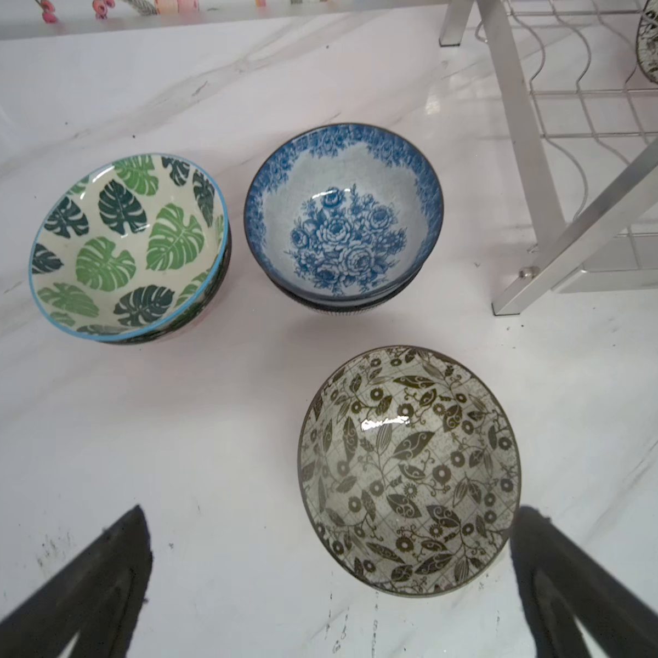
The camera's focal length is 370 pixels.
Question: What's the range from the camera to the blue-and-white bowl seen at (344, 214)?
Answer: around 26.5 cm

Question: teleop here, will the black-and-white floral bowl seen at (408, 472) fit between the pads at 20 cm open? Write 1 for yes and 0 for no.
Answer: 1

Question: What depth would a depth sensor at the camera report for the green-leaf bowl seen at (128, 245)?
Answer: around 26.3 cm

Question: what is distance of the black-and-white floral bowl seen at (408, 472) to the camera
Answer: around 22.8 cm

